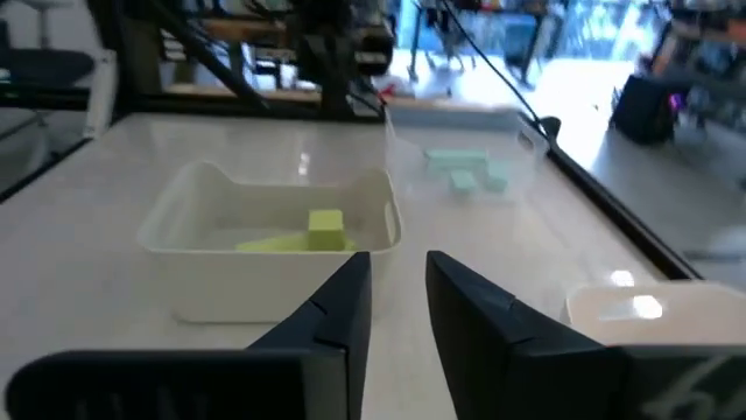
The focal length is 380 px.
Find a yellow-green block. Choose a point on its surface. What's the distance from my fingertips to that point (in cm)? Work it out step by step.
Where the fingertips would meet: at (406, 271), depth ≈ 10.9 cm
Yellow-green block: at (324, 219), depth ≈ 33.2 cm
Forward = object depth - fingertip depth = 33.2 - 10.9 = 22.3 cm
Right of the fingertips ≈ -5.0 cm
Down from the fingertips ≈ -0.7 cm
Distance = sqrt(forward^2 + right^2 + down^2) = sqrt(22.3^2 + (-5.0)^2 + (-0.7)^2) = 22.9 cm
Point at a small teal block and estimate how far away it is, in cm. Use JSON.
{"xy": [462, 176], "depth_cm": 51.2}
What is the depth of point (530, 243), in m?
0.428
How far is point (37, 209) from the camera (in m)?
0.413
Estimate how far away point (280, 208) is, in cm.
39.5
